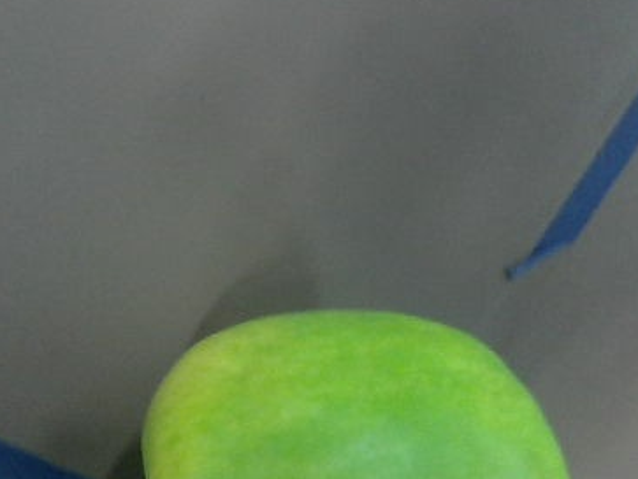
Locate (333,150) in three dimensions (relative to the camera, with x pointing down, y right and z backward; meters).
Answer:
(-0.021, 0.003, -0.189)

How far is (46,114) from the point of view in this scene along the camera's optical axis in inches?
6.47

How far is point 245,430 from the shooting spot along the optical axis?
0.133m

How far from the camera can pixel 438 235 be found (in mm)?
203

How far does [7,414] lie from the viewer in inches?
6.77

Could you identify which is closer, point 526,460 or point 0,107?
point 526,460

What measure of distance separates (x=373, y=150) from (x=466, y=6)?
4.1 centimetres

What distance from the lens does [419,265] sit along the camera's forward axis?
7.99 inches

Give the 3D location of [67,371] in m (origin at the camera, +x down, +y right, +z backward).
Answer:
(0.029, -0.054, -0.175)

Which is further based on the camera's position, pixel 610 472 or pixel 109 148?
pixel 610 472

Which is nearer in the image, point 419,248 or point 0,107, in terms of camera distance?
point 0,107

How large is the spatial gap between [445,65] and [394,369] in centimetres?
8.8

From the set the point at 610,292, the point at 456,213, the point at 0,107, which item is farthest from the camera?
the point at 610,292

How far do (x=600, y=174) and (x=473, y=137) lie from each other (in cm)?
4.1

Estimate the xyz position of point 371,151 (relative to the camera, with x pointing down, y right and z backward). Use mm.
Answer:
(-21, 12, -192)

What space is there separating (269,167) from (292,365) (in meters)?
0.059

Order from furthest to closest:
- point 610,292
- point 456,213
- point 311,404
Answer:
1. point 610,292
2. point 456,213
3. point 311,404

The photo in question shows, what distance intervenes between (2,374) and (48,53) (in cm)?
6.8

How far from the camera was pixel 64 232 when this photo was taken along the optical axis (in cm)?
17.0

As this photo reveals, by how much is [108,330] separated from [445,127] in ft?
0.304

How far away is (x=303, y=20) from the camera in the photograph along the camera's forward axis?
0.593 ft

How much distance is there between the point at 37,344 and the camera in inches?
6.76

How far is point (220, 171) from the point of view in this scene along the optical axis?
180 millimetres
